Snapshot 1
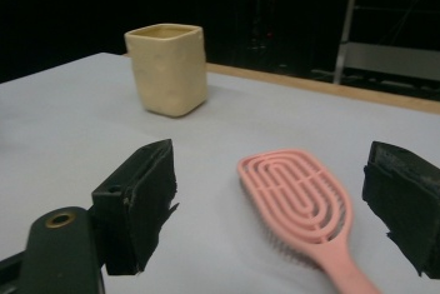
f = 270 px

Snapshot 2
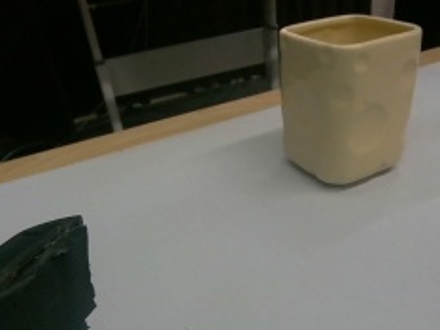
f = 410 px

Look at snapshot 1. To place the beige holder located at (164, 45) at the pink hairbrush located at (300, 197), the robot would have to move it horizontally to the right in the image.
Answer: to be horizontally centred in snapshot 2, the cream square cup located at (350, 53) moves left.
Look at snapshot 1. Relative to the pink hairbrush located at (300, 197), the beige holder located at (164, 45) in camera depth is farther.
